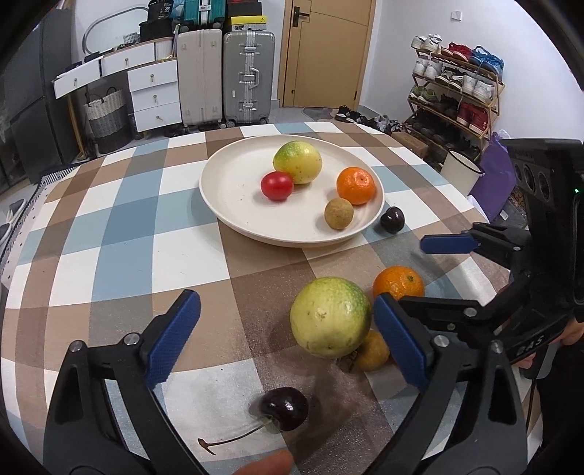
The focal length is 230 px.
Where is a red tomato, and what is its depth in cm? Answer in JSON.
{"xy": [276, 185], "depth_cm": 21.6}
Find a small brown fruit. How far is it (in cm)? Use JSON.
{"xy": [338, 214], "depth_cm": 19.6}
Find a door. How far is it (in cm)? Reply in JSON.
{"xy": [325, 51], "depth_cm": 173.8}
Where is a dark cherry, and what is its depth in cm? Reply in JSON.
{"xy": [392, 219], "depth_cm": 20.7}
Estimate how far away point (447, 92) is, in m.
1.110
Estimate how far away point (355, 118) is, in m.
1.761
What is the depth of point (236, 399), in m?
0.107
